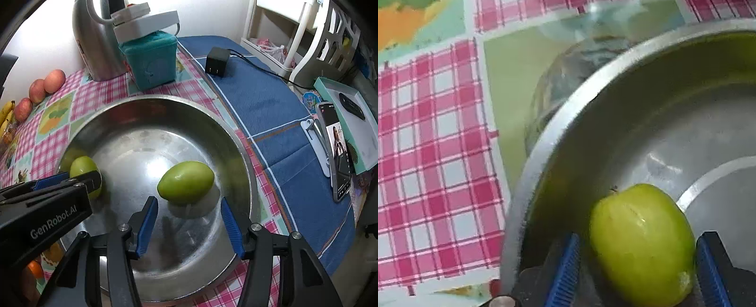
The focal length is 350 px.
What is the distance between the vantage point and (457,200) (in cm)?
16.6

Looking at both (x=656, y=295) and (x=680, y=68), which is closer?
(x=656, y=295)

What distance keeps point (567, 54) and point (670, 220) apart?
104 millimetres

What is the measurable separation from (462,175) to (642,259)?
98 millimetres

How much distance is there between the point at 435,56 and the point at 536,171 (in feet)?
0.350

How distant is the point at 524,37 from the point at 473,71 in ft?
0.110

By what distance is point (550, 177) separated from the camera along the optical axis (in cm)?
13.3

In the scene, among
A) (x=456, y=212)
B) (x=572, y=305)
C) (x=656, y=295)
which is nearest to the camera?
(x=656, y=295)

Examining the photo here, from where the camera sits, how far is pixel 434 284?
156mm

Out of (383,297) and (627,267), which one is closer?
(627,267)

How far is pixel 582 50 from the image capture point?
0.179 metres

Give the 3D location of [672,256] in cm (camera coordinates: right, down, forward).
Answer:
(3.6, 3.6, 11.4)

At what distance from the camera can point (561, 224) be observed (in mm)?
140

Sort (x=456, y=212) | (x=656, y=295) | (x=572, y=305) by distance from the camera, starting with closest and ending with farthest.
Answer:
(x=656, y=295) → (x=572, y=305) → (x=456, y=212)

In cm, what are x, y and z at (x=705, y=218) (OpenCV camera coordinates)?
(6.4, 3.1, 15.1)

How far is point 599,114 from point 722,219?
7.7 cm

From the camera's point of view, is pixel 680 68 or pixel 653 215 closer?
pixel 653 215

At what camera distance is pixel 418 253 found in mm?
161

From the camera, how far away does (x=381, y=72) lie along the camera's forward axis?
190 mm

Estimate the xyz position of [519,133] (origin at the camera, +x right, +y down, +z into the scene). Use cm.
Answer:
(-2.4, -1.0, 17.1)

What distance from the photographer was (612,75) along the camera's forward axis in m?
0.137

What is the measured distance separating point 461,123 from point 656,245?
115 millimetres

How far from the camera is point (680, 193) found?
0.154 metres
